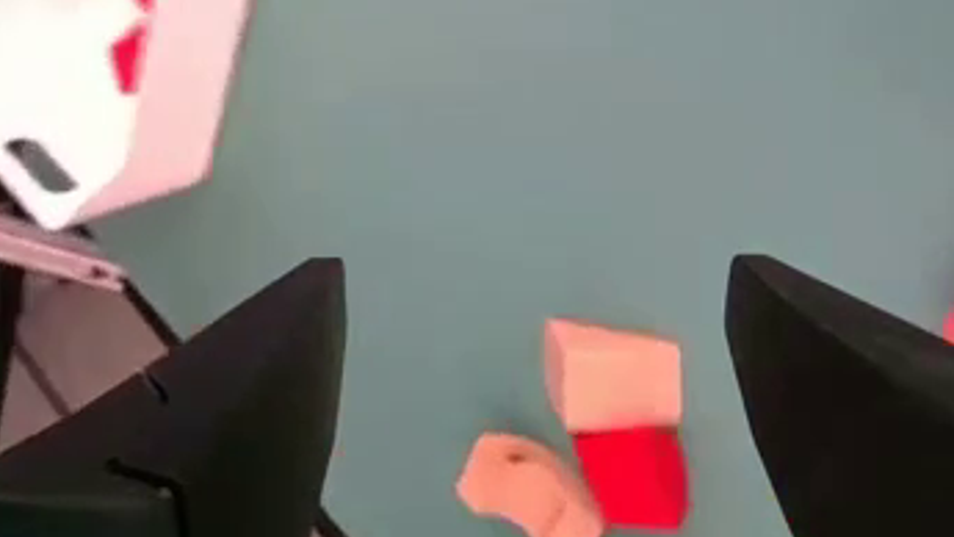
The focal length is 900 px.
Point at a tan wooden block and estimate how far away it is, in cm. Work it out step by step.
Position in the image: (609, 366)
Endpoints: (613, 330), (613, 427)
Size in the image = 427 − 330 = 97 px
True size ≈ 3.4 cm
Depth = focal length × true size ÷ size in the image = 900 × 3.4 ÷ 97 = 31.5 cm
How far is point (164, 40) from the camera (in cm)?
41.1
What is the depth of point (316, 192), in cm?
43.6
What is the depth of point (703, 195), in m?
0.308
